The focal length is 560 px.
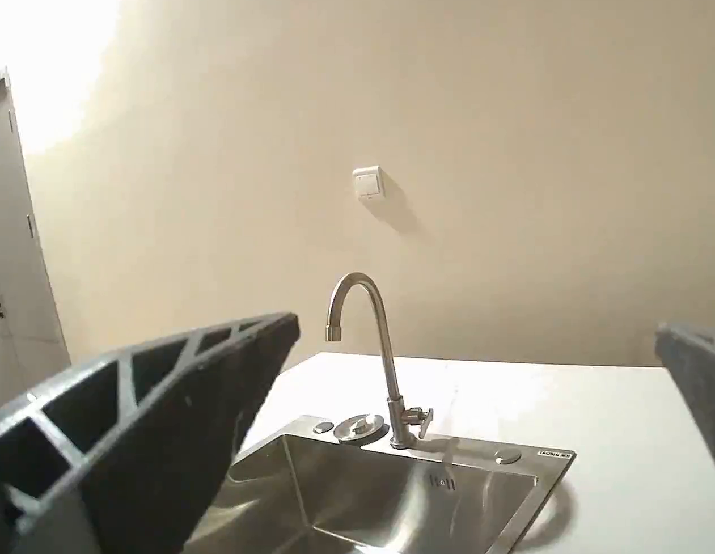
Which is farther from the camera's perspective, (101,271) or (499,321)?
(101,271)

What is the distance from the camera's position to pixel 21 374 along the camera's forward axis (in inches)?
125.07

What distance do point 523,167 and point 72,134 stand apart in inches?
72.79

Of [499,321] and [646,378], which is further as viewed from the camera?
[499,321]

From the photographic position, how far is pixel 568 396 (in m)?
0.894

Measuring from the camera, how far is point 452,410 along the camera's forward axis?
3.167ft

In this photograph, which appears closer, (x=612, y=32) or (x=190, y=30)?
(x=612, y=32)

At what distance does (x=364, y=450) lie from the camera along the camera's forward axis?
2.981 feet

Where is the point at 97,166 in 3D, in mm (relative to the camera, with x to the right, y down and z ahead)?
(-991, -397, 2146)

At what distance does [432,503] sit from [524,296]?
2.043 feet

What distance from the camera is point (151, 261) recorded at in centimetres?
207.3

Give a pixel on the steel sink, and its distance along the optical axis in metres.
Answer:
[352,538], 0.970 metres

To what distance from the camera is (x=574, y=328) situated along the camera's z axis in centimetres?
118.3

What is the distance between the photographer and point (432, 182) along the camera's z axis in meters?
1.297

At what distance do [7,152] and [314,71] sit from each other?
1978mm

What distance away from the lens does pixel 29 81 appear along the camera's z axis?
92.96 inches

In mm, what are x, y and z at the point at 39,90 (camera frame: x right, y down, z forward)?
(-1361, -744, 2309)

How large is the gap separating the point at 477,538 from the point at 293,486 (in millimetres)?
469
